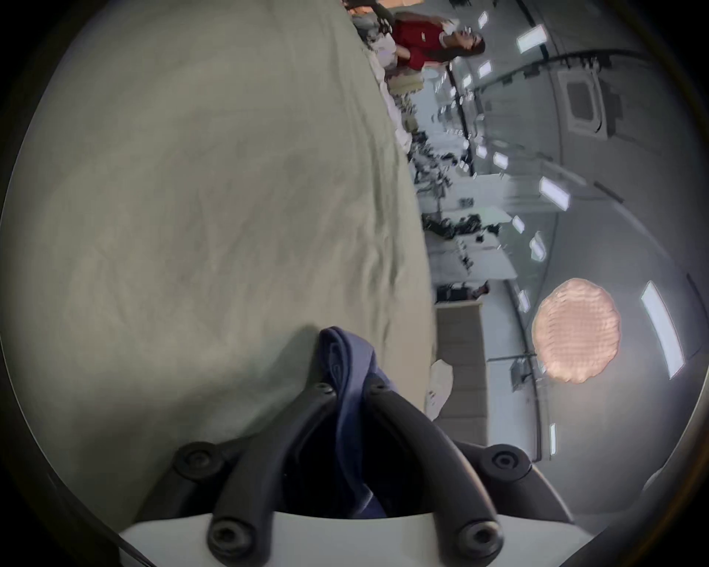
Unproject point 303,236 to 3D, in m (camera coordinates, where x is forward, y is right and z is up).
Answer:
(0.103, -0.026, 0.025)

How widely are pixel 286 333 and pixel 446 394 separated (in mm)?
1104

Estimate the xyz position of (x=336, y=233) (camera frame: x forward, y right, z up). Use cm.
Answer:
(13.6, -1.2, 3.4)

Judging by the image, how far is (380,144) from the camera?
0.277 metres

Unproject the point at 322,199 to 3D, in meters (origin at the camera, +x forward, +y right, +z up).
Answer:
(0.121, -0.020, 0.052)

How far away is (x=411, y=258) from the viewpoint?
0.462 metres

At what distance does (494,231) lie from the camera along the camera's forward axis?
8.330 ft

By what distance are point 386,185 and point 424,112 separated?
7.464 meters

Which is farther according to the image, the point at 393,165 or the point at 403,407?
the point at 393,165

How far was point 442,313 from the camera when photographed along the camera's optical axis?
1.437 m

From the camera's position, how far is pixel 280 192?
8.7 centimetres

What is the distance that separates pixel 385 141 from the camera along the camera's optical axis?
1.067 ft

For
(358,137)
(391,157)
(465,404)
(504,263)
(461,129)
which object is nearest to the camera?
(358,137)

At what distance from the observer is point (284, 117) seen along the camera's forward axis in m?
0.084

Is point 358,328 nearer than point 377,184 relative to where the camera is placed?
Yes

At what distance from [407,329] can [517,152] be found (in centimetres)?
810.2

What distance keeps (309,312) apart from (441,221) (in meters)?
3.066

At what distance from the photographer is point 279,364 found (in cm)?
8.2

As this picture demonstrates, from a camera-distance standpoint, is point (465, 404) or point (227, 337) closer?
point (227, 337)

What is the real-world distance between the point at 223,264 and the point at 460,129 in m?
7.861

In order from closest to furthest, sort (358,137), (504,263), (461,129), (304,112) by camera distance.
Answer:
(304,112) → (358,137) → (504,263) → (461,129)

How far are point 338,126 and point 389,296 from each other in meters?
0.185

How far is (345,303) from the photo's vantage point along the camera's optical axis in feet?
0.473
